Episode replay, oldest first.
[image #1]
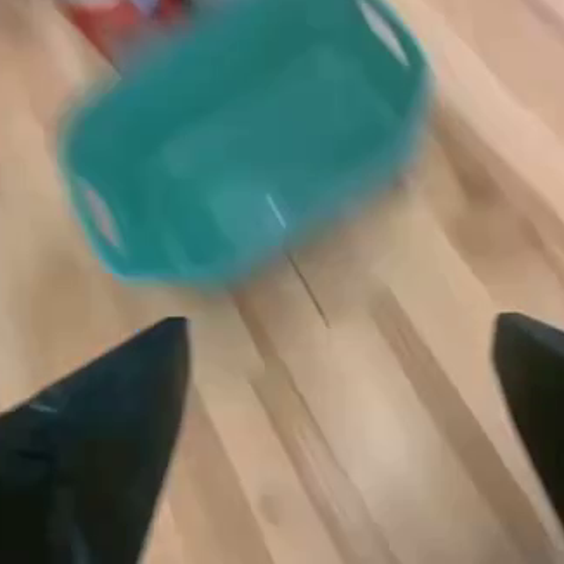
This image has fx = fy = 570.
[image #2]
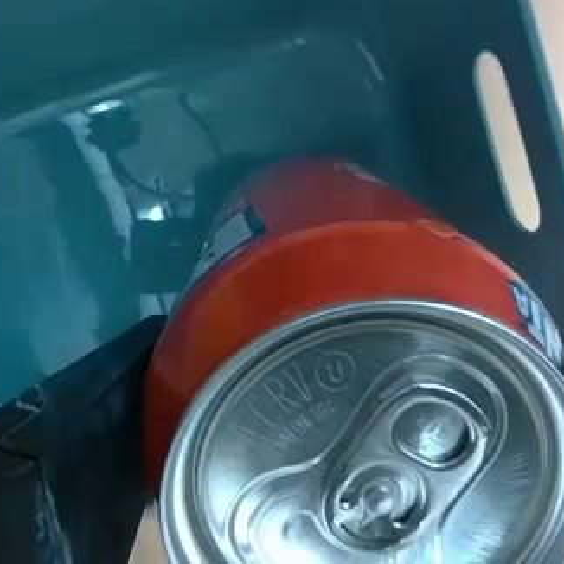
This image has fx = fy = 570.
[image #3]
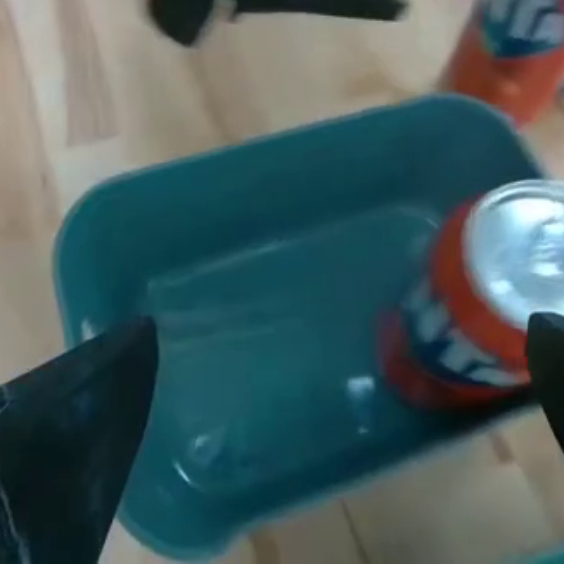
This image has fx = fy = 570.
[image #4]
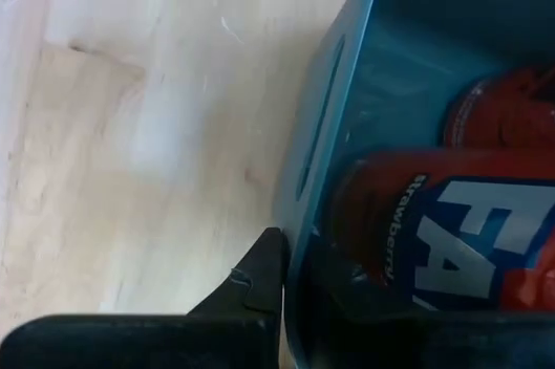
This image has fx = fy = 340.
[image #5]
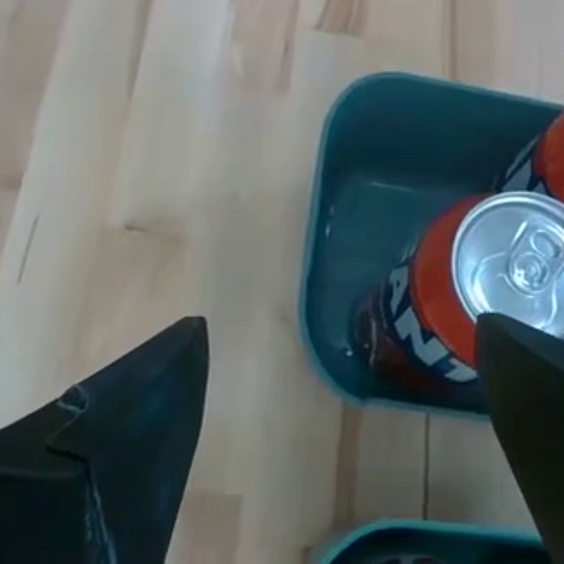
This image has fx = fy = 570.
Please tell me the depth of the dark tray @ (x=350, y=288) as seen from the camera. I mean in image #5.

29.4 cm.

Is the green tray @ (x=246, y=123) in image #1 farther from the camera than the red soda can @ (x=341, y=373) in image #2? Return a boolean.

True

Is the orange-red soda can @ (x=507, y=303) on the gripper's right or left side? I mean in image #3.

Right.

